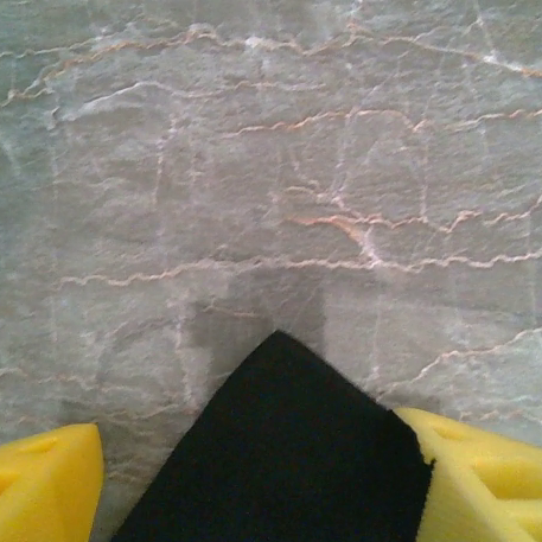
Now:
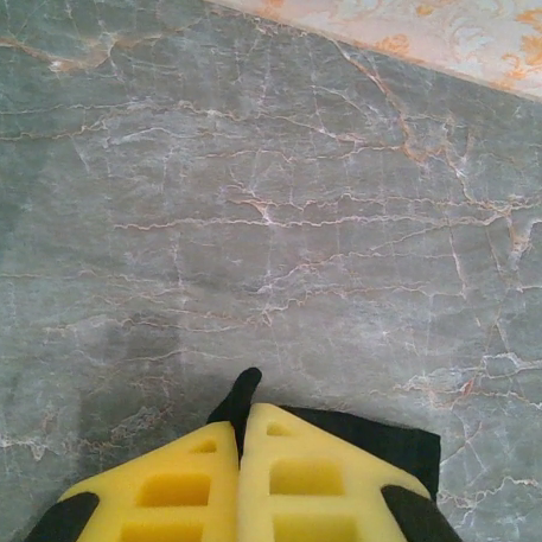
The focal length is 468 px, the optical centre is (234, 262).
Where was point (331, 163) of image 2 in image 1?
[514, 126]
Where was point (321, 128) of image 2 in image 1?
[490, 54]
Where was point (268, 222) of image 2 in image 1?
[373, 262]
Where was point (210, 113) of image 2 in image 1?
[251, 44]
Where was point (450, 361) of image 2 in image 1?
out of view
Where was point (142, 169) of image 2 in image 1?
[118, 164]
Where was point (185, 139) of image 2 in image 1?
[201, 100]
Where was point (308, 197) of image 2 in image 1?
[463, 205]
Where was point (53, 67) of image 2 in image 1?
out of view
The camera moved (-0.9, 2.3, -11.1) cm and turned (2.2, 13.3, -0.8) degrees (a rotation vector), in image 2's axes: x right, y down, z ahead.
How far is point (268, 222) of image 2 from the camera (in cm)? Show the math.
Match in image 1: (373, 262)
Lens distortion: small
Without the rotation = (373, 262) rotated by (-2.2, -13.3, 0.8) degrees = (260, 281)
Parallax in y = 281 - 222 = 59 px
Pixels from centre = 281 - 262 = 19 px
Depth = (focal length * move down - pixels from centre * move ahead) / parallax = (468 * 2.3 - 19 * (-11.1)) / 59 = (1076.4 - (-210.9)) / 59 = 1287.3 / 59 = 21.8 cm
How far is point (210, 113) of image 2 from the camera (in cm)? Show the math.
Match in image 1: (251, 44)
Lens distortion: small
Without the rotation = (251, 44) rotated by (-2.2, -13.3, 0.8) degrees = (145, 61)
Parallax in x = 145 - 210 = -65 px
Pixels from centre = 145 - 234 = -89 px
Depth = (focal length * move right - pixels from centre * move ahead) / parallax = (468 * (-0.9) - (-89) * (-11.1)) / (-65) = (-421.2 - 987.9) / (-65) = -1409.1 / (-65) = 21.7 cm
